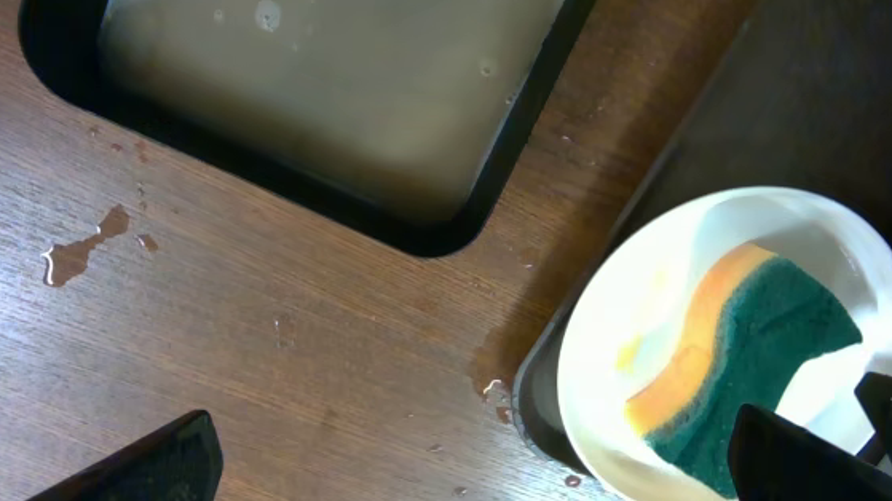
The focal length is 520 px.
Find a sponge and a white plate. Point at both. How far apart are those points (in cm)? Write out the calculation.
Sponge: at (769, 321), depth ≈ 24.5 cm
White plate: at (631, 307), depth ≈ 27.4 cm
Difference in the image plane ≈ 5.8 cm
Depth difference = 27.4 − 24.5 = 2.9 cm
Total distance = √(difference in the image plane² + depth difference²) = √(5.8² + 2.9²) = 6.5 cm
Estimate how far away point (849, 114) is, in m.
0.260
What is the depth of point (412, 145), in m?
0.246
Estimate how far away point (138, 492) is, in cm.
7.2
